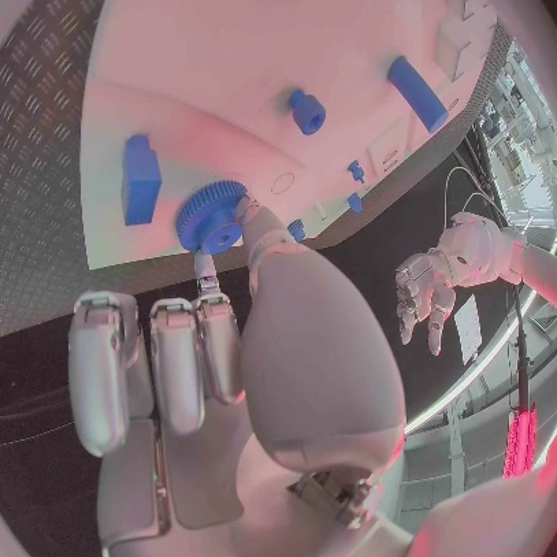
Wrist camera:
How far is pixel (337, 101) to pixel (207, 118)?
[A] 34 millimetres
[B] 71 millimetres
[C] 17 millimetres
B

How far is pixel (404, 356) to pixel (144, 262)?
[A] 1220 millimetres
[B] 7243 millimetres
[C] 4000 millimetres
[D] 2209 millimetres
A

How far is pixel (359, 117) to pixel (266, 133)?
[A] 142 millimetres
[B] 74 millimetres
B

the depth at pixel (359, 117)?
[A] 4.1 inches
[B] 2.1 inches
A

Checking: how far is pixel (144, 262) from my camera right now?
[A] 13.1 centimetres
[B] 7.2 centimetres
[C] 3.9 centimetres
A

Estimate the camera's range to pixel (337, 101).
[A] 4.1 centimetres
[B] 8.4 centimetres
B

